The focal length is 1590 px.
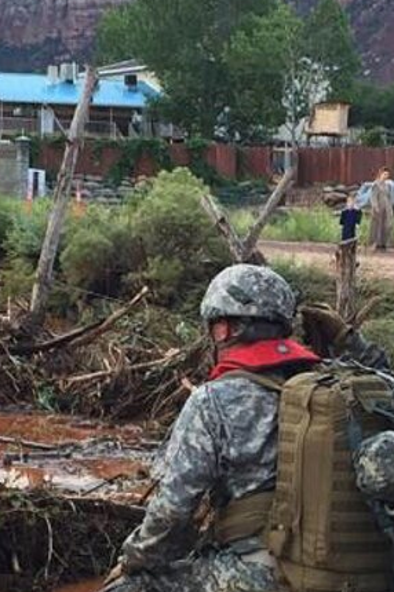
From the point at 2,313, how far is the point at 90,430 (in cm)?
247

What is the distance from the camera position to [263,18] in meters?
76.8

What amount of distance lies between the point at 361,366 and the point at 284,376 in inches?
15.7

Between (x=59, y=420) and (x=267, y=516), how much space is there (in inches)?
324

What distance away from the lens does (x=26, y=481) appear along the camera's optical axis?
10.3 metres

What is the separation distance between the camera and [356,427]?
4.85 metres

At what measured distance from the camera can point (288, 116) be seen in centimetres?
7574

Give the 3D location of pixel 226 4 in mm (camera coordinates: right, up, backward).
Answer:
(1495, 14517, -80214)

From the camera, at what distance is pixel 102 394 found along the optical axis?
1335 centimetres

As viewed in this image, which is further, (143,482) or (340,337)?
(143,482)

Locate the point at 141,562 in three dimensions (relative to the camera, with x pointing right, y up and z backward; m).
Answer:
(-0.19, -0.91, -5.37)

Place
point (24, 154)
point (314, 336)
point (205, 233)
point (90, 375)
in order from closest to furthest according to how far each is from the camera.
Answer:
1. point (314, 336)
2. point (90, 375)
3. point (205, 233)
4. point (24, 154)

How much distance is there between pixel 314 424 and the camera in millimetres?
4901

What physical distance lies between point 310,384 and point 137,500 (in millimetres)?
3776

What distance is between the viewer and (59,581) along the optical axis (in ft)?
25.6

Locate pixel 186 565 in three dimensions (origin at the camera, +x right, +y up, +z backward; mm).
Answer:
(-36, -924, -5408)

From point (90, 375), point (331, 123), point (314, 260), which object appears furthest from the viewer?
point (331, 123)

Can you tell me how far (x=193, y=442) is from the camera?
5.28 meters

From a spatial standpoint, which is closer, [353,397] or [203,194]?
[353,397]

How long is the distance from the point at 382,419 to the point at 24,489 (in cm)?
325

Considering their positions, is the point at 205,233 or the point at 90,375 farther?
the point at 205,233

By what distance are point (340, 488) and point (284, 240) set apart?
24127 mm

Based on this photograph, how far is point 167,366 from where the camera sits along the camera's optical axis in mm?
13021
